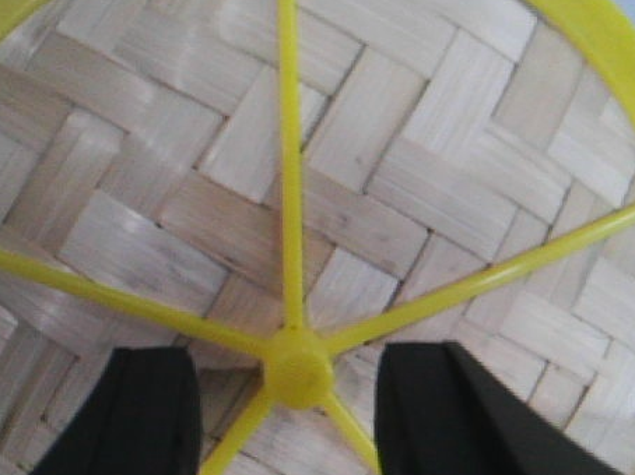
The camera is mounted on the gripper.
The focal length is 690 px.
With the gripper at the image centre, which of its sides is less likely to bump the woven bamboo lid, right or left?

Right.

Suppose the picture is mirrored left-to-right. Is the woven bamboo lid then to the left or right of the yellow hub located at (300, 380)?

Right.

